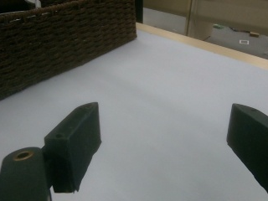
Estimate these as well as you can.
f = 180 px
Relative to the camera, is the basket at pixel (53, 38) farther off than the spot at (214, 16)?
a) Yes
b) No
b
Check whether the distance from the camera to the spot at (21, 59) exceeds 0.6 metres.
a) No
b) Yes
a
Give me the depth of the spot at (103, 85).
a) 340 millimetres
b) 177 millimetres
a
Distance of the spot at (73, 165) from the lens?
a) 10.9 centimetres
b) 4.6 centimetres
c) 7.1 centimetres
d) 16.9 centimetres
c
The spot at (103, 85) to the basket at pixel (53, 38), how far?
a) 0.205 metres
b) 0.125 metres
b
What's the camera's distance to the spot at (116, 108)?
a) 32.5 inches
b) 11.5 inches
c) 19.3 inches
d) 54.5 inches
b
